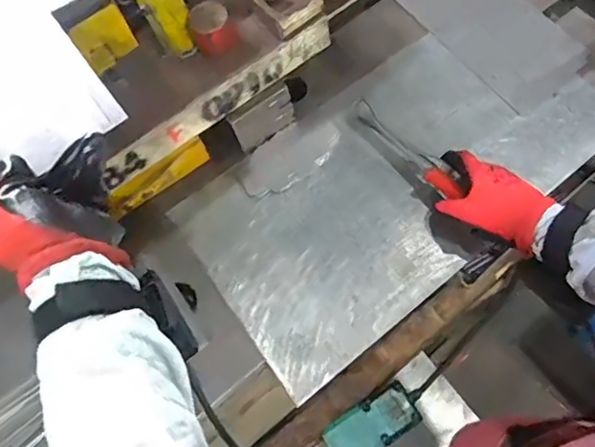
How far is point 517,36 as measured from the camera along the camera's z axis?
2.267ft

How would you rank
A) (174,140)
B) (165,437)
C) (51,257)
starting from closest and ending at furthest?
1. (165,437)
2. (51,257)
3. (174,140)

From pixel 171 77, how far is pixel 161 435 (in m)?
0.380

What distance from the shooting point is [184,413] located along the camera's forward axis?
35.3 cm

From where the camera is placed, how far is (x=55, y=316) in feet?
1.204

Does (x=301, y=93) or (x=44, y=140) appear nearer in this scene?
(x=44, y=140)

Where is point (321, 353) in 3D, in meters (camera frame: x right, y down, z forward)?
(0.027, 0.130, 0.593)

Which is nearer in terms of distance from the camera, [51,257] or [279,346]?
[51,257]

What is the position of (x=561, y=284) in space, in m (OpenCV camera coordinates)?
(0.240, 0.055, 0.498)

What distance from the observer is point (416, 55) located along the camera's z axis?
2.244ft

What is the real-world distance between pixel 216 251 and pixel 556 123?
0.427 metres

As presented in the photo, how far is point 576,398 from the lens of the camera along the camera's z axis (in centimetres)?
138.9

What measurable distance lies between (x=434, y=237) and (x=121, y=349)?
368 mm

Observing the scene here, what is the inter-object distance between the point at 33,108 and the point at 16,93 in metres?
0.025

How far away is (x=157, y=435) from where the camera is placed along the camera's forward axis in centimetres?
32.7

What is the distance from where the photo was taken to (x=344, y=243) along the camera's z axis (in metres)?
0.631

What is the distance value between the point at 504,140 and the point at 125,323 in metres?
0.475

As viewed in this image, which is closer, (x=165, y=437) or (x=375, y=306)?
(x=165, y=437)

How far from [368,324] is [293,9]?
1.088 ft

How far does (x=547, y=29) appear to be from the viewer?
68.8cm

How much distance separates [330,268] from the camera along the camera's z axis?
0.623 m

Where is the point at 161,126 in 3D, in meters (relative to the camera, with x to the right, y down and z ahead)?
(-0.134, -0.099, 0.574)

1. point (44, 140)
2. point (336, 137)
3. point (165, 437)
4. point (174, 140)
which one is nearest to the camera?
point (165, 437)
